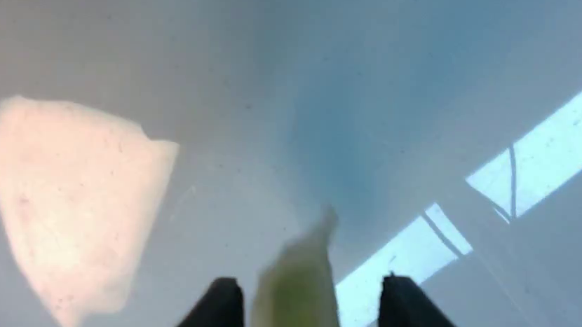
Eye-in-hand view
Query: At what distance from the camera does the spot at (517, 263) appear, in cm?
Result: 17cm.
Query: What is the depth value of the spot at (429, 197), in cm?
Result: 16cm.
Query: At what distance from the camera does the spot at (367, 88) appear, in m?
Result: 0.14m.
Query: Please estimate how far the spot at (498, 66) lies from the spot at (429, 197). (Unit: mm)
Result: 36mm.
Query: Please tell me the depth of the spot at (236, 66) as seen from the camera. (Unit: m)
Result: 0.14m.
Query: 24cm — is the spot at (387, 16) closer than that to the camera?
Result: Yes.
